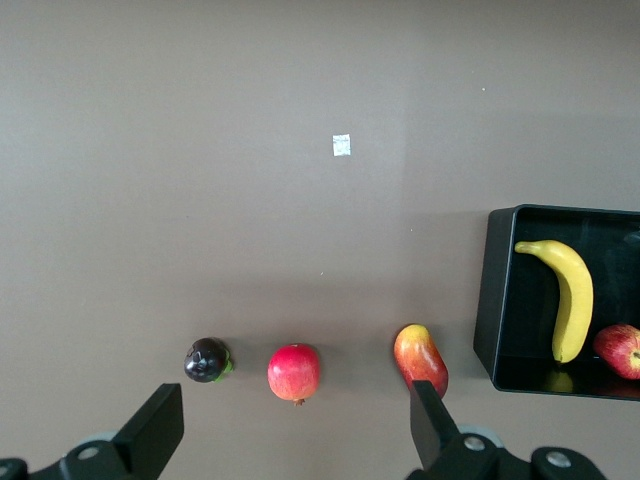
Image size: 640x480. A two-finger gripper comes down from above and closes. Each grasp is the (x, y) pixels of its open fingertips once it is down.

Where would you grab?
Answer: [[186, 342], [231, 374]]

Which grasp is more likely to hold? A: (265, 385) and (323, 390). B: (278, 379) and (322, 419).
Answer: A

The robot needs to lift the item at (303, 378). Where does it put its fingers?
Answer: [[263, 364], [324, 377]]

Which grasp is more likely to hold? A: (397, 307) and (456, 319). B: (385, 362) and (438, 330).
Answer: B

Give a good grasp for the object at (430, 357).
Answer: [[391, 369], [443, 346]]

